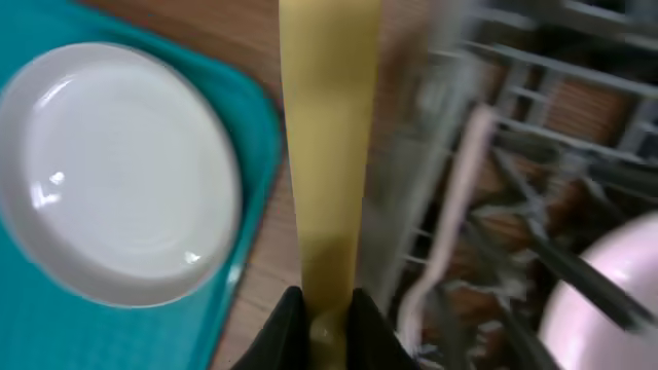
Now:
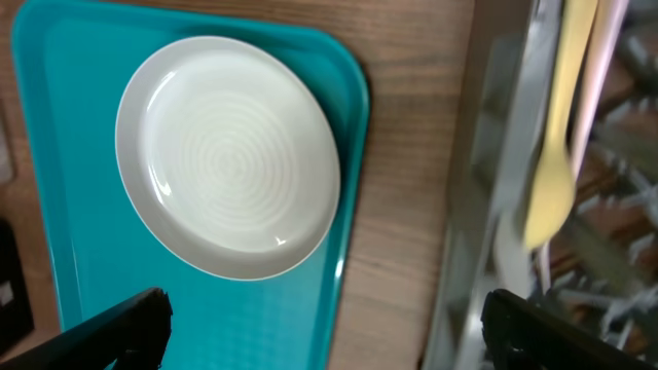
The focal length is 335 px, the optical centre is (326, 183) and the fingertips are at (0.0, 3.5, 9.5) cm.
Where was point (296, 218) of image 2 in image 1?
[197, 240]
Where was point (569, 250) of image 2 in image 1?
[434, 324]
